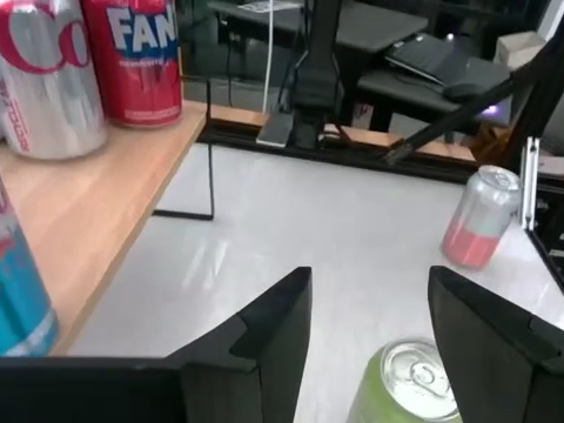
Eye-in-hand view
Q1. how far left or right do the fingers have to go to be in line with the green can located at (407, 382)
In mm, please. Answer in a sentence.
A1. The side offset from the fingertips to the green can located at (407, 382) works out to 31 millimetres right.

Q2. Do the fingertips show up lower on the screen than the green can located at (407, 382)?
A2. No.

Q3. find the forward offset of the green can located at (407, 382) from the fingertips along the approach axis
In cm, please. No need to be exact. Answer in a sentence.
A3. The green can located at (407, 382) lies ahead of the gripper tips, along the gripper axis, by 7 centimetres.

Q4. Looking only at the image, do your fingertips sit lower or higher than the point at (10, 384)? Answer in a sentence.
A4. In the image, the fingertips appear higher than the point at (10, 384).

